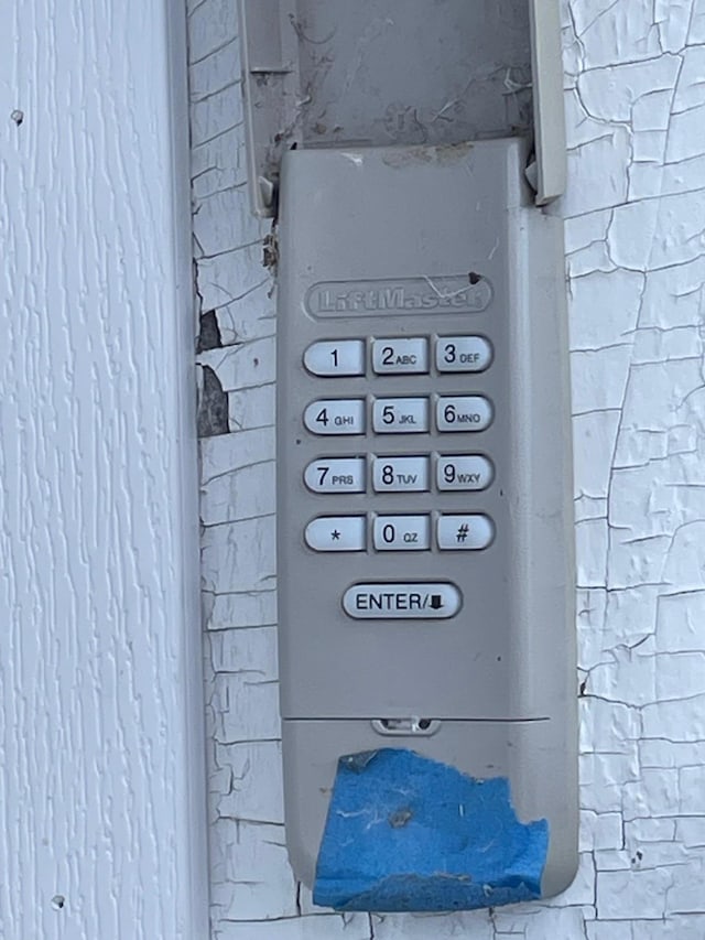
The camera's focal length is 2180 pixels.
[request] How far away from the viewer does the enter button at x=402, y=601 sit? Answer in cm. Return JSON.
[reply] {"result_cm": 37.6}
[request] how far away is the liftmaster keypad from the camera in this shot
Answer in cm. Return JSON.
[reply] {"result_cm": 37.6}
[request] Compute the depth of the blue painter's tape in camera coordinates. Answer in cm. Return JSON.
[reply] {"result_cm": 37.5}
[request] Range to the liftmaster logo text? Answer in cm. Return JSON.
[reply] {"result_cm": 37.8}
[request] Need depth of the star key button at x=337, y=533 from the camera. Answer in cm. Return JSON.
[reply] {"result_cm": 37.9}
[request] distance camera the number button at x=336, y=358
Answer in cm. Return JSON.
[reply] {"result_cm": 38.0}
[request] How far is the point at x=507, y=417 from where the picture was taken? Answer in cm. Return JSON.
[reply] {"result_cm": 37.5}
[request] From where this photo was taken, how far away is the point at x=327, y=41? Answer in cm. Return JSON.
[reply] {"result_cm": 38.7}
